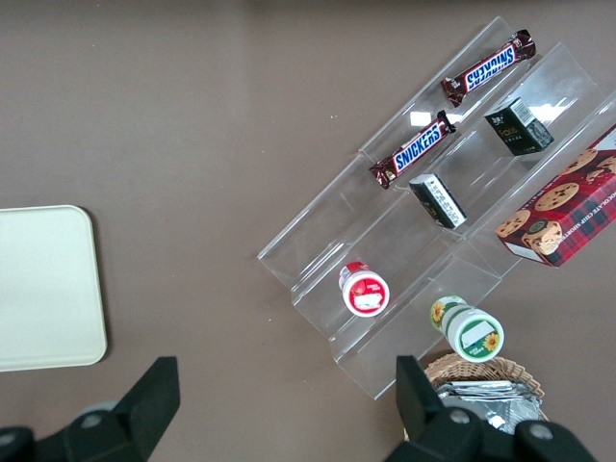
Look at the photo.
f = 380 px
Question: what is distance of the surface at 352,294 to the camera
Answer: 16.3 in

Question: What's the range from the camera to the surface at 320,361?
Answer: 24.6 in

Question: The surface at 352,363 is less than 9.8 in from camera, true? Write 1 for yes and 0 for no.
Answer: 0

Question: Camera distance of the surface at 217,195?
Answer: 23.2 in

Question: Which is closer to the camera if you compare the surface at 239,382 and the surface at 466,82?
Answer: The surface at 466,82

